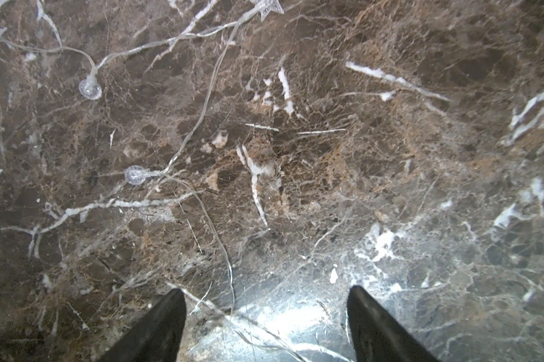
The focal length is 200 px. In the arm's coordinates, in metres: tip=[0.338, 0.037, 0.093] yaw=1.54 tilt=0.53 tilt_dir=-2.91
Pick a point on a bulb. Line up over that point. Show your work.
Bulb: pixel (89, 88)
Where the gripper would land: (281, 249)
Error right in the image ≈ -0.192 m
Error up in the image ≈ 0.140 m
Image right, in the arm's axes = (cos(yaw), sin(yaw)) = (cos(1.54), sin(1.54)) = (0.031, 1.000)
Image up, in the arm's axes = (-sin(yaw), cos(yaw)) = (-1.000, 0.031)
Move = error right · image right + error up · image up = -0.192 · (0.031, 1.000) + 0.140 · (-1.000, 0.031) = (-0.146, -0.188) m
Target = tip + move = (0.338, 0.037) + (-0.146, -0.188) = (0.192, -0.151) m
Length of the move = √((-0.146)² + (-0.188)²) = 0.238 m
Lined up to begin with (within 0.02 m)? 0.238 ≥ 0.02, so no
